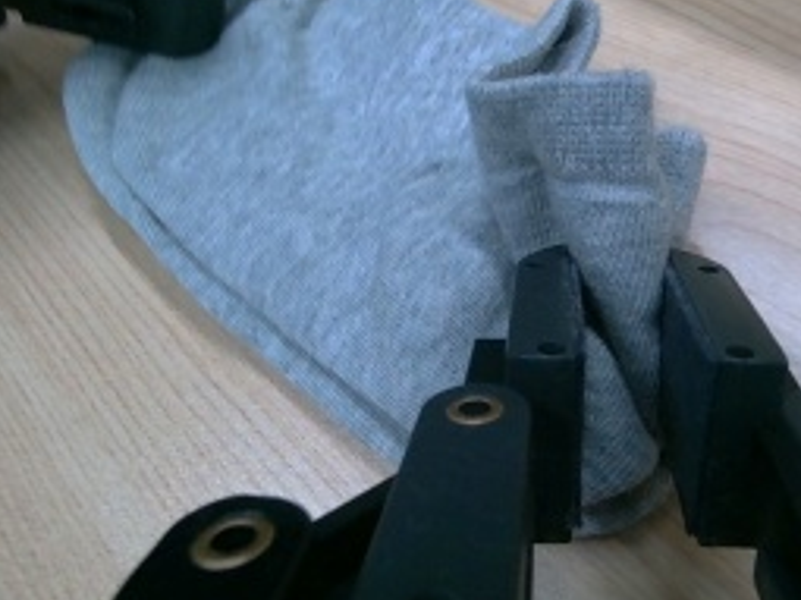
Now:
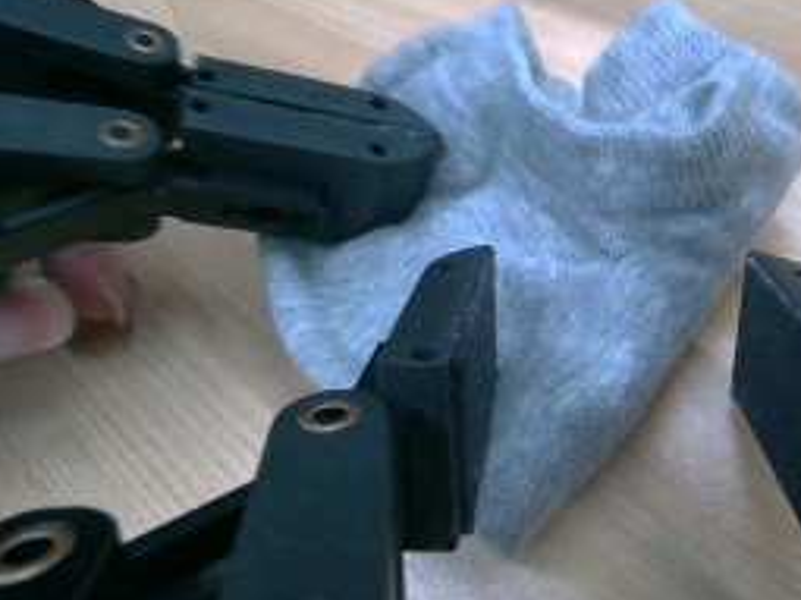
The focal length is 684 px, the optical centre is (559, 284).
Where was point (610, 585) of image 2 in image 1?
hidden
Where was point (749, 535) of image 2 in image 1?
hidden
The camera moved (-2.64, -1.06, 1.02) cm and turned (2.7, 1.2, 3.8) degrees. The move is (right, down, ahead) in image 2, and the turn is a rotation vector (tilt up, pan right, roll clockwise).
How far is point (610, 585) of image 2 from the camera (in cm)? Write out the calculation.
In image 1: hidden, so can't triangulate
Depth by eye ≈ 10.0 cm
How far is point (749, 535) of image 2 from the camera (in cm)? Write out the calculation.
In image 1: hidden, so can't triangulate
Depth by eye ≈ 10.0 cm
